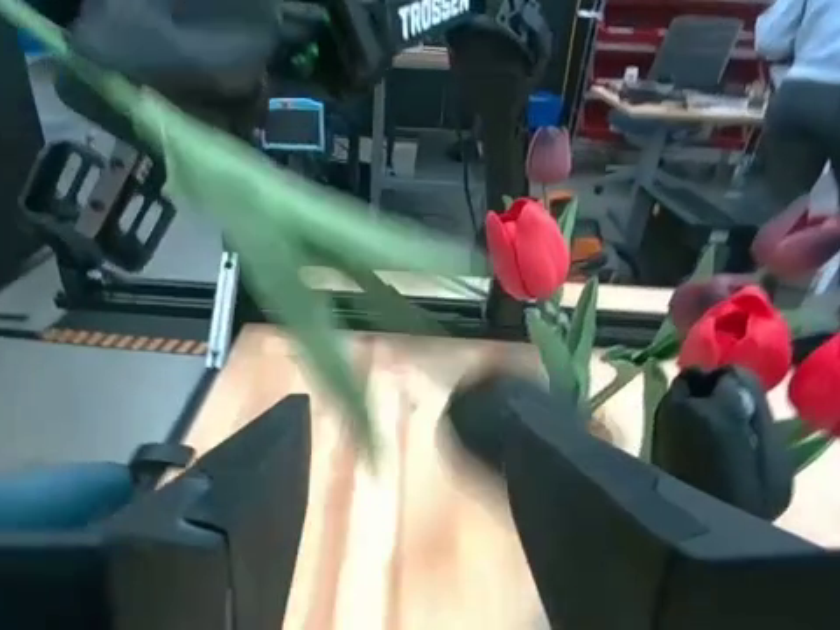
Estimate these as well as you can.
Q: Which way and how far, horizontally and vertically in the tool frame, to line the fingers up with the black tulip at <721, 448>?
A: It's 8.4 centimeters to the right and 2.7 centimeters down in the gripper's frame.
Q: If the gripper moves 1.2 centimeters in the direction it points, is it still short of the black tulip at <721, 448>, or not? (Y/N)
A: Y
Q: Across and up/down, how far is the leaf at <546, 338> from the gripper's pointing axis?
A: To line the gripper up with the leaf at <546, 338> in its own frame, it should move 8.3 centimeters to the right and 5.2 centimeters down.
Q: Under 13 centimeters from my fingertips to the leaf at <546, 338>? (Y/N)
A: N
